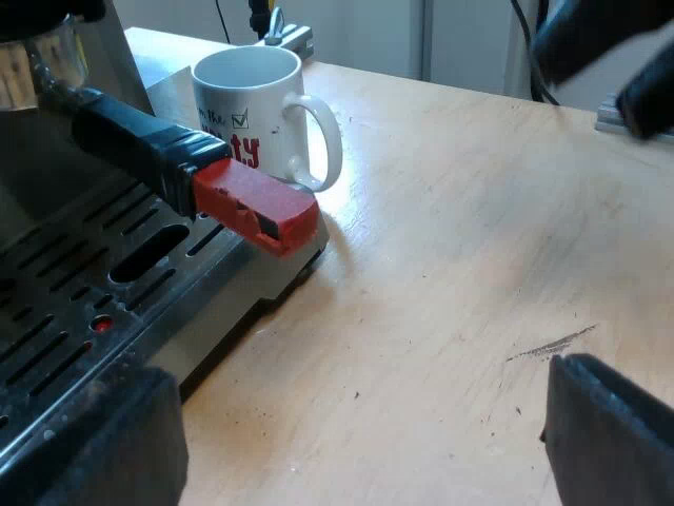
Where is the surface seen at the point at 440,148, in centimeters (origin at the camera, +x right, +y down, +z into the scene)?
(8.2, -10.5, 55.4)

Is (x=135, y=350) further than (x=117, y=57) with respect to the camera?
No

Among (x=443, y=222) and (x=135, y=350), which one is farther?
(x=443, y=222)

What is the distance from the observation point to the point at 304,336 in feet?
1.255

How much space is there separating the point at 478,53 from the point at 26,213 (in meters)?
0.936

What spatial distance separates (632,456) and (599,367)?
2.2 cm

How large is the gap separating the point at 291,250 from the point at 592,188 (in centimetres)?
35.0

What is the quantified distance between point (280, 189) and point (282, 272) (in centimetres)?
16.1

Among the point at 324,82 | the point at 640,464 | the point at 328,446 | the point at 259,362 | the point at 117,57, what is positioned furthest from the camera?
the point at 324,82

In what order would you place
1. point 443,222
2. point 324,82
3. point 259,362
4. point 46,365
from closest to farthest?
point 46,365
point 259,362
point 443,222
point 324,82

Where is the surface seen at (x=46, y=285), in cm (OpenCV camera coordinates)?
(-15.9, 0.9, 34.2)

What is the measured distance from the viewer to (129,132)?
0.874 ft

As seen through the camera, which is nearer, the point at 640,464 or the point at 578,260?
the point at 640,464

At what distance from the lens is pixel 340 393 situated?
348 mm

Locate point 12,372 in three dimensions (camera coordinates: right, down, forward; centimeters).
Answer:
(-15.2, 4.7, 29.4)

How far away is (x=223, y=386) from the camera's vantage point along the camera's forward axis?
0.355 metres

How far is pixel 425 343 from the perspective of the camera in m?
0.376

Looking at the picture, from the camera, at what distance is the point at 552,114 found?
1.953 feet

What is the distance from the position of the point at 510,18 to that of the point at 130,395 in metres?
1.111

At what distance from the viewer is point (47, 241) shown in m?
0.373

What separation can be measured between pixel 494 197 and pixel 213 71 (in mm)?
235

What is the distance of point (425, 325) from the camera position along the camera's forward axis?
387 mm

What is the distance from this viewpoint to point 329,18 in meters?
1.230
